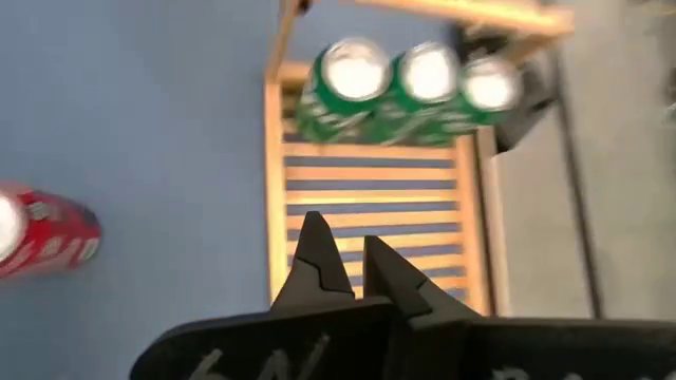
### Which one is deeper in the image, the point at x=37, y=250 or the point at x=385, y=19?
the point at x=385, y=19

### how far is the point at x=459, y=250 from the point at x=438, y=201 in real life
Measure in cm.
6.6 centimetres

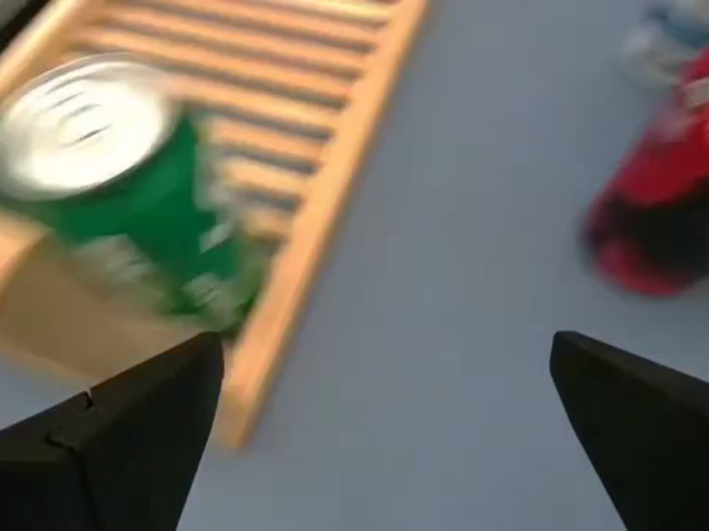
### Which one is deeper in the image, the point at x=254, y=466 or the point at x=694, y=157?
the point at x=254, y=466

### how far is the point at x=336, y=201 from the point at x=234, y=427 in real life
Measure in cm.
12.8 centimetres

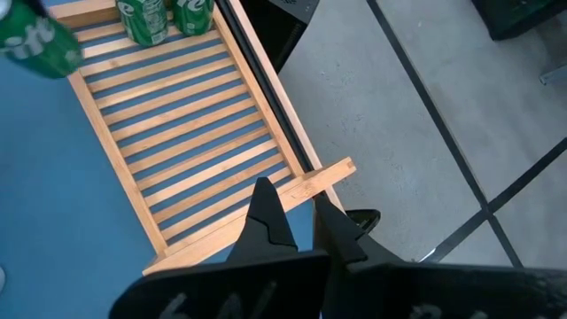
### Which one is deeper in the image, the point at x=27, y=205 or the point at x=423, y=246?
the point at x=423, y=246

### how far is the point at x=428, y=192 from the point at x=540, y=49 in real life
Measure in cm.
167.4 centimetres

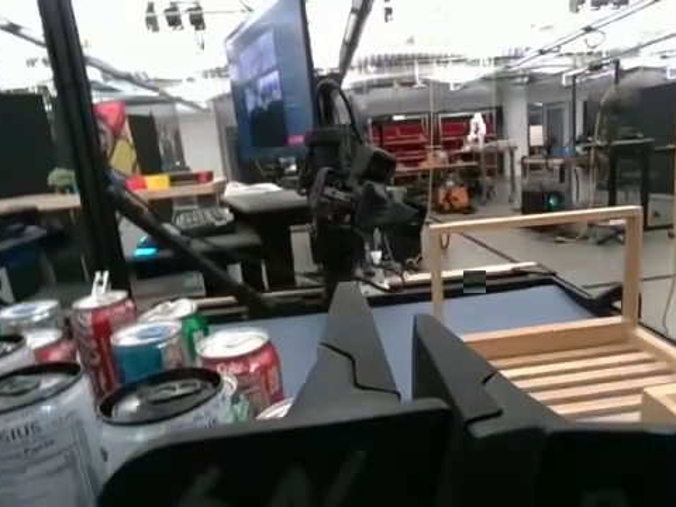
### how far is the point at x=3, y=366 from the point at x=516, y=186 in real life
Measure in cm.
456.5 centimetres

